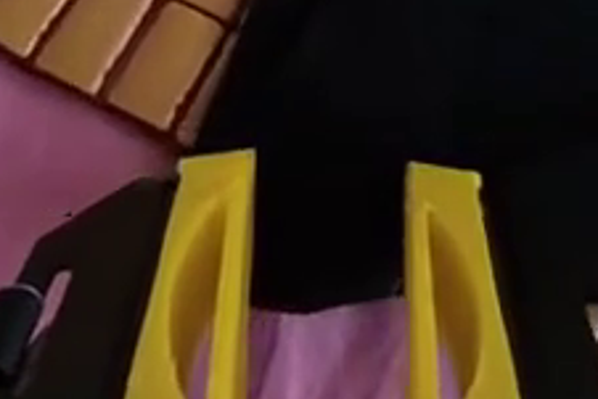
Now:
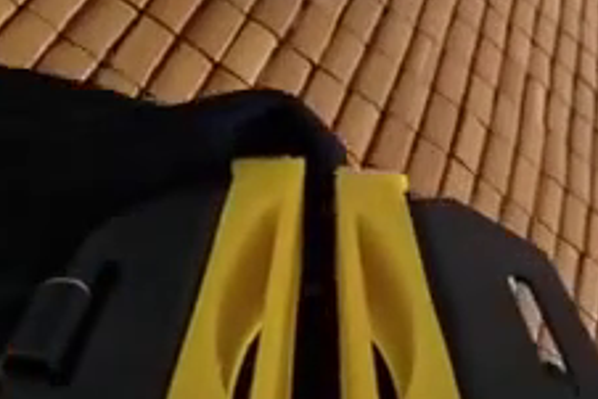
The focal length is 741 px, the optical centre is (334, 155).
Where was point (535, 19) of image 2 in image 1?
out of view
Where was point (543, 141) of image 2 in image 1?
out of view
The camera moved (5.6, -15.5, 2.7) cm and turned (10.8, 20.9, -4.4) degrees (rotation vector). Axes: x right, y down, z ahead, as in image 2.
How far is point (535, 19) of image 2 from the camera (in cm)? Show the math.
In image 1: out of view, so can't triangulate
Depth ≈ 51.0 cm
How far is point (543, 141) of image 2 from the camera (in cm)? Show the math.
In image 1: out of view, so can't triangulate
Depth ≈ 44.8 cm
